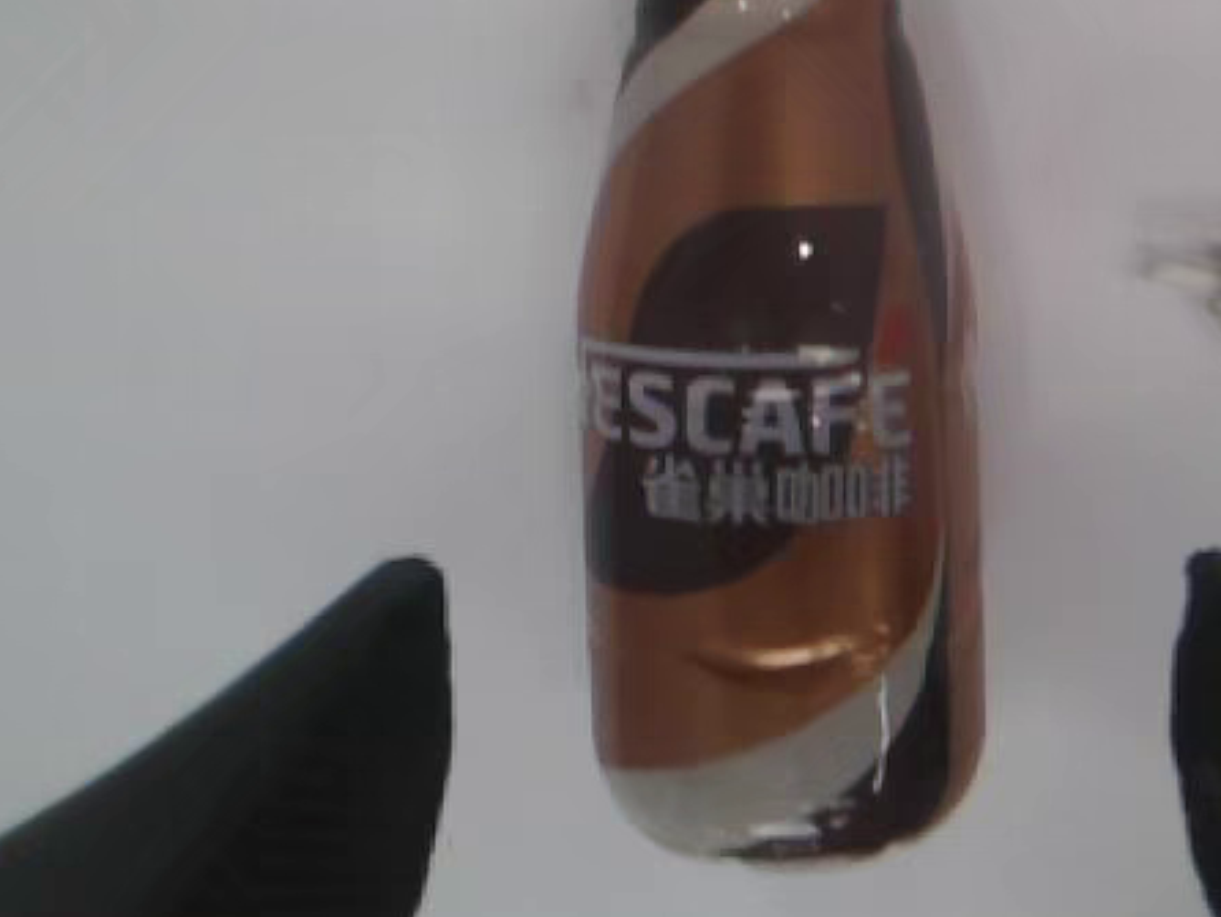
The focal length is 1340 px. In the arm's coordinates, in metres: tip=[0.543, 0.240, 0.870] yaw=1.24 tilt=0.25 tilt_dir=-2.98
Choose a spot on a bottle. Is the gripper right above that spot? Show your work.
Bottle: at (776, 307)
Spot straight below the gripper: (858, 482)
Offset right in the picture ≈ -0.011 m
Offset up in the picture ≈ 0.023 m
Picture right, in the arm's axes = (cos(yaw), sin(yaw)) = (cos(1.24), sin(1.24)) = (0.325, 0.946)
Picture up, in the arm's axes = (-sin(yaw), cos(yaw)) = (-0.946, 0.325)
Move = offset right × picture right + offset up × picture up = -0.011 × (0.325, 0.946) + 0.023 × (-0.946, 0.325) = (-0.025, -0.003) m
Goal = tip + move = (0.543, 0.240) + (-0.025, -0.003) = (0.518, 0.237) m
Distance to move = √((-0.025)² + (-0.003)²) = 0.025 m
Lined up (within 0.02 m)? 0.025 ≥ 0.02, so no
